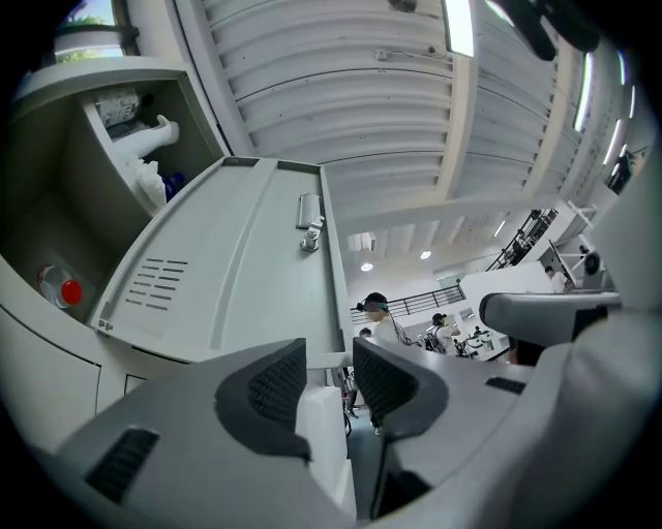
extra camera distance pixel 277,151 compared to pixel 266,248 (metres) = 0.98
pixel 351,193 minus pixel 384,166 depth (metres) = 0.22
pixel 367,251 observed depth (metres) = 5.77
lens-to-pixel 323,297 distance (metres) = 0.15
3D dist pixel 383,220 to pixel 367,251 (metres) = 4.30
pixel 383,220 observed depth (metres) = 1.54
